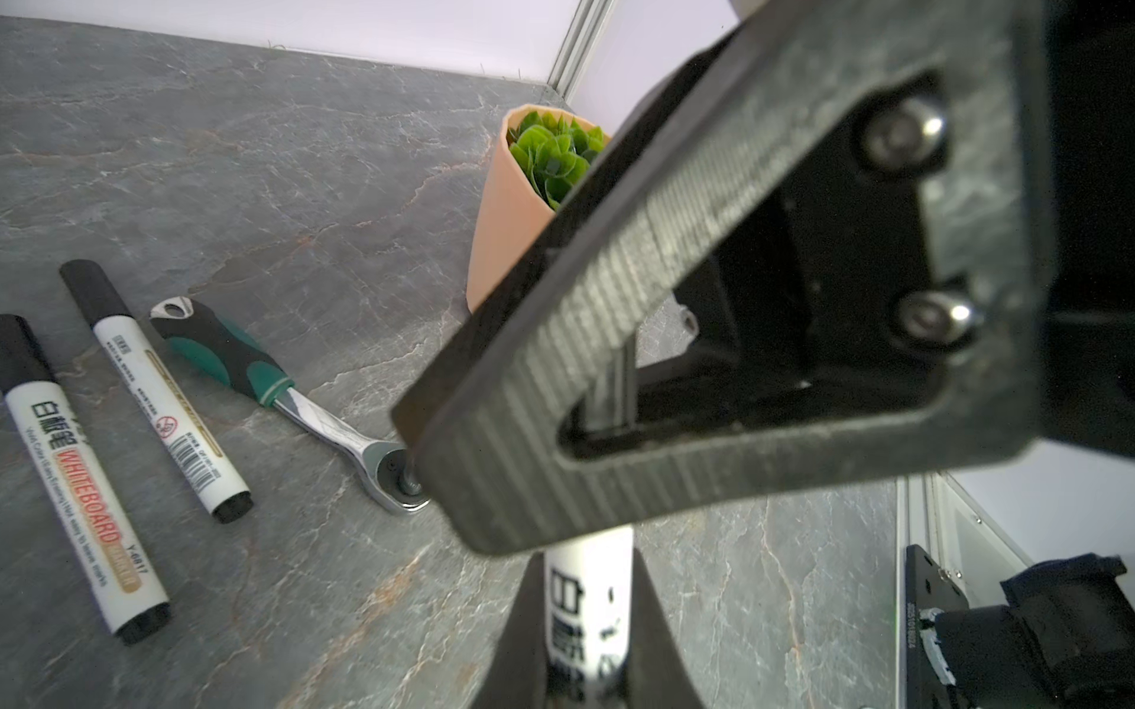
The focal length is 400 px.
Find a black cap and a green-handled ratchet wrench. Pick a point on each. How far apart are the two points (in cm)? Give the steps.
Black cap: pixel (104, 296), depth ≈ 18.3 cm
Green-handled ratchet wrench: pixel (198, 333), depth ≈ 18.7 cm
Difference in the image plane ≈ 4.3 cm
Depth difference = 18.7 - 18.3 = 0.4 cm
Total distance = √(difference in the image plane² + depth difference²) = √(4.3² + 0.4²) = 4.3 cm
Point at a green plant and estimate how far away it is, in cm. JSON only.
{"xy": [553, 149], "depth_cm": 22.6}
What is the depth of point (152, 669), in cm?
14.0
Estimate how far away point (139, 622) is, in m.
0.138
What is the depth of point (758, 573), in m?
0.297
